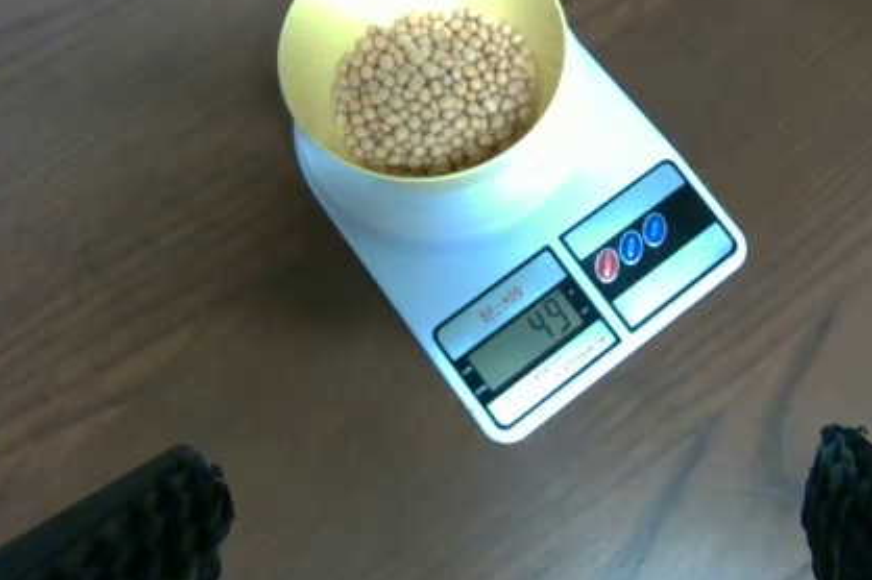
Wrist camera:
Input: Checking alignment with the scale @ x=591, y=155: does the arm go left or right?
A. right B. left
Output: A
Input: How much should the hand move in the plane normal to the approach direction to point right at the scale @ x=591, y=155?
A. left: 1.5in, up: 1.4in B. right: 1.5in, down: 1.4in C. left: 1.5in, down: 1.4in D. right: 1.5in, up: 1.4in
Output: B
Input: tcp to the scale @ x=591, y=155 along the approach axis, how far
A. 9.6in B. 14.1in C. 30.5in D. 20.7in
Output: A
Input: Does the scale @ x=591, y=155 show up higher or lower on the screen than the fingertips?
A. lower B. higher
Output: B
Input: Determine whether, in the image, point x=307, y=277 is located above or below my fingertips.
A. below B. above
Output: B
